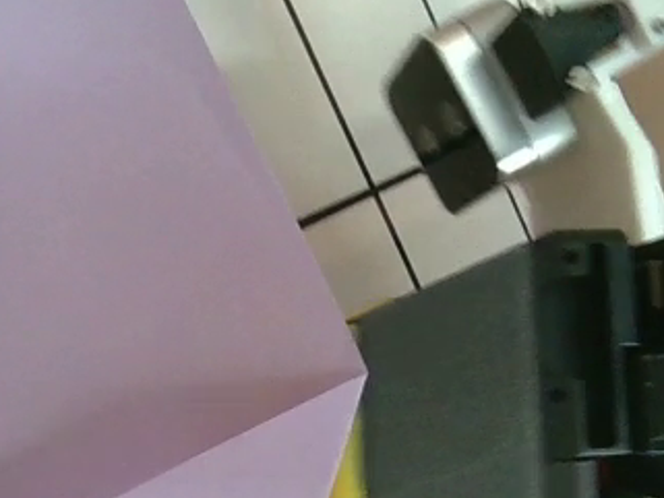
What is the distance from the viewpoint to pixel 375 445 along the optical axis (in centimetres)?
14.2

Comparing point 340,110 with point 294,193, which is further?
point 340,110

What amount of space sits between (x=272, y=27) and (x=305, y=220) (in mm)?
73

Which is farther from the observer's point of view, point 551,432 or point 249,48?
point 249,48

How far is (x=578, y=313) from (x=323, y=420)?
0.05m

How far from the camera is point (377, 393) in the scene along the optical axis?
143mm

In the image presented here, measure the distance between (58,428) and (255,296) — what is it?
4.9 centimetres

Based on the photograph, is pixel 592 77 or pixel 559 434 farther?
pixel 592 77

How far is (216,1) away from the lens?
0.29 m

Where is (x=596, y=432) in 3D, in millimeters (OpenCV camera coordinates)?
(49, 35, 155)

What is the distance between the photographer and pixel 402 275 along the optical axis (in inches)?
12.46

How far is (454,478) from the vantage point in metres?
0.14

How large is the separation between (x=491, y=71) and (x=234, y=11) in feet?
0.41

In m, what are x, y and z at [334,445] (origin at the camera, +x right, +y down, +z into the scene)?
(0.000, 0.035, 0.142)

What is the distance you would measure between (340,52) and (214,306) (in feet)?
0.67

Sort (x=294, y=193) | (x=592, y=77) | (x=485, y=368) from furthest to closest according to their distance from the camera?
(x=294, y=193) → (x=592, y=77) → (x=485, y=368)

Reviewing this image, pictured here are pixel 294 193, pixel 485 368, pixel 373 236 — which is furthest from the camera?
pixel 373 236

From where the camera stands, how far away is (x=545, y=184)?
217 millimetres

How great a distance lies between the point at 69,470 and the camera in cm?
15.5

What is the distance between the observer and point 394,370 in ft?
0.47

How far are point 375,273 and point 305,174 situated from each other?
4.5 cm

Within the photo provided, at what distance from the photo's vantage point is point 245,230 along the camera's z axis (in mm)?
152

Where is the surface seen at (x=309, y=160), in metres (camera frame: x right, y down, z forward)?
(-0.009, -0.031, 0.297)
